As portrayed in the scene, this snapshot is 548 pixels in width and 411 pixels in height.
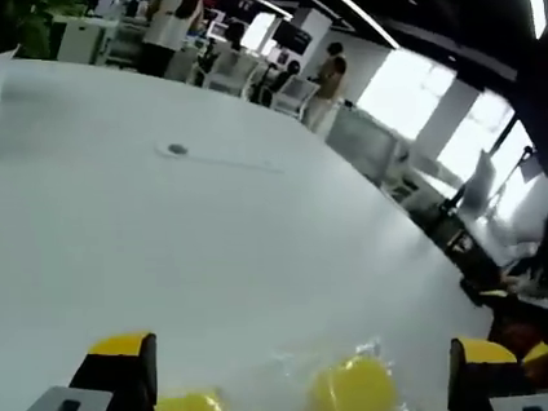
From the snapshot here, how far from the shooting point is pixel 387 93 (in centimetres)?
486.5

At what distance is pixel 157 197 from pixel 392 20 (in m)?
5.366

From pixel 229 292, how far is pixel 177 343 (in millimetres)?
88

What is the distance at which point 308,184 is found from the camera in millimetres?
643

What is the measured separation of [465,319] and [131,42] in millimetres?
3373

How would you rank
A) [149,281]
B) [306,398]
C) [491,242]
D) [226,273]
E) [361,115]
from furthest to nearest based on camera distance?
[361,115] → [491,242] → [226,273] → [149,281] → [306,398]

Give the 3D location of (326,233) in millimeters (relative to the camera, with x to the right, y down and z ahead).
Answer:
(94, 50, 487)

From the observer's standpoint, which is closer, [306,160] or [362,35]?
[306,160]

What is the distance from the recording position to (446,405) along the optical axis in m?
0.235

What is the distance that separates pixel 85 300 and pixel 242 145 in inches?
20.78

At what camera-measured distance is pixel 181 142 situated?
1.710ft

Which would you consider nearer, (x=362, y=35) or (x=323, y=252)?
(x=323, y=252)

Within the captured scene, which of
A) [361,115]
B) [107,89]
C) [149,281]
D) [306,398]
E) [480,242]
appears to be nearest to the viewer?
[306,398]

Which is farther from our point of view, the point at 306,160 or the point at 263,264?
the point at 306,160

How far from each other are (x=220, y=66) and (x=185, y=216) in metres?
2.470

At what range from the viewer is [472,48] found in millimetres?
2825

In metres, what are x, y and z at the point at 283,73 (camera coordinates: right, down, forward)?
(0.086, -1.607, 3.057)

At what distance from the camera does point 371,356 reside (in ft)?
0.918

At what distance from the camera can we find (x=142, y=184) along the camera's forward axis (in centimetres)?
36.1

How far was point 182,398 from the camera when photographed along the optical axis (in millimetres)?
137

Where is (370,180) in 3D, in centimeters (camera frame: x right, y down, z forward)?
(56.3, -15.0, 153.9)

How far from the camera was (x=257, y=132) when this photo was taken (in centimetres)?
80.6

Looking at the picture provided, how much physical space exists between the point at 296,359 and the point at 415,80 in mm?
5591
